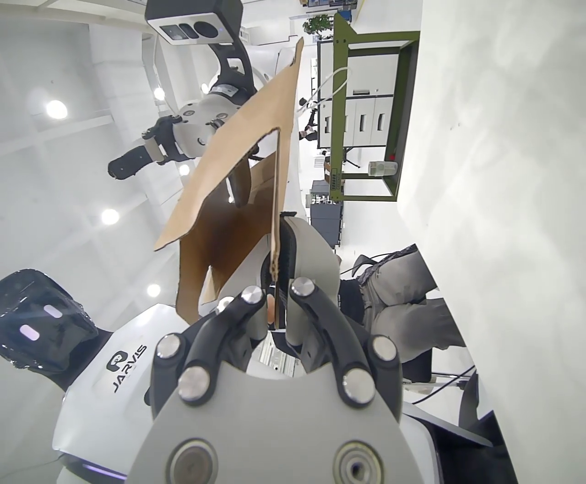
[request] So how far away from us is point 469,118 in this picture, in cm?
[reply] Roughly 27.1 centimetres.
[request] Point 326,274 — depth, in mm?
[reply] Roughly 93 millimetres.
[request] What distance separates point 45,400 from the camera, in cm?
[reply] Roughly 299.3 centimetres.
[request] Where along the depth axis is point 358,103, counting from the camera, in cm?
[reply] Roughly 154.3 centimetres.
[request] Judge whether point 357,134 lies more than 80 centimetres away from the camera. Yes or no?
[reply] Yes.
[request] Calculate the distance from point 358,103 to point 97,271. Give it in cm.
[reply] Roughly 422.6 centimetres.
